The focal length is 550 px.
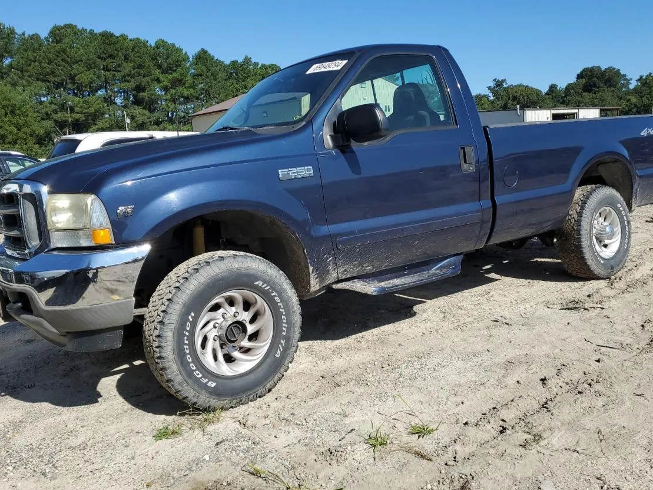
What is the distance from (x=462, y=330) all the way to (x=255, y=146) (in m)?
2.11

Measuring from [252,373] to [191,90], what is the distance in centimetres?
6977

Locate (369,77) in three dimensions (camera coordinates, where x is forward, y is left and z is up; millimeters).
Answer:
(3933, -309, 1200)

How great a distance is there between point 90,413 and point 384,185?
2.25 meters

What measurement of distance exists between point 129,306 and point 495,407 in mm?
1998

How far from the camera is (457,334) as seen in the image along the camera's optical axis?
4.10 metres

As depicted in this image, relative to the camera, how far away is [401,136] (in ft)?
12.4

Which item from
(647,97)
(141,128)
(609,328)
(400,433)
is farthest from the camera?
(647,97)

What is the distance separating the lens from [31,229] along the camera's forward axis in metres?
3.06

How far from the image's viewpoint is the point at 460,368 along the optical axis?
3.49m

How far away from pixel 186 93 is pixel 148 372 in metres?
68.7

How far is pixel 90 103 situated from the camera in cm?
5891

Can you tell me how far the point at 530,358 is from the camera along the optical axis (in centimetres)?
356

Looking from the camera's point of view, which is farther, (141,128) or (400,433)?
(141,128)

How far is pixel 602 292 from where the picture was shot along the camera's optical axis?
192 inches

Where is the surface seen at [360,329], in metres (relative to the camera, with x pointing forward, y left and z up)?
(4.38, -0.27, -0.67)

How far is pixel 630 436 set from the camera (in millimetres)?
2574

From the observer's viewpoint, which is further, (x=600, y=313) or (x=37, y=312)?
(x=600, y=313)

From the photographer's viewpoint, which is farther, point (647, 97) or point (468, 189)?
point (647, 97)

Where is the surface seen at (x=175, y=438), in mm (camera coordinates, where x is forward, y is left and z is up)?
(2896, 772, -992)

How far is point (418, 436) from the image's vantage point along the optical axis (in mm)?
2712

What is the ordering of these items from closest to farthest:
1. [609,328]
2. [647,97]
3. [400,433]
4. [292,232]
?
[400,433] < [292,232] < [609,328] < [647,97]

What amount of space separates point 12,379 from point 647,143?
19.0 feet
